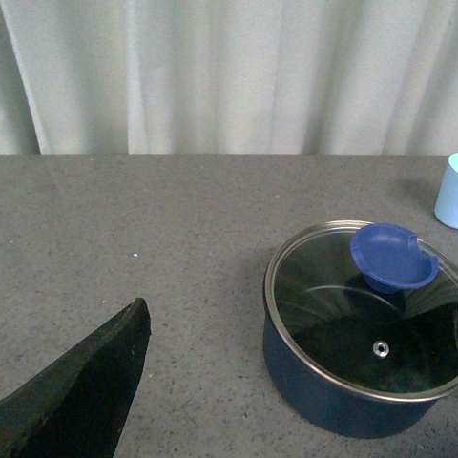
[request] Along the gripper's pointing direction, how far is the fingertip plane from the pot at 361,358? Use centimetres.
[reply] 16.1 cm
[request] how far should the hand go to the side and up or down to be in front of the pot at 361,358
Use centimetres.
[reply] right by 7.8 cm; down by 19.6 cm
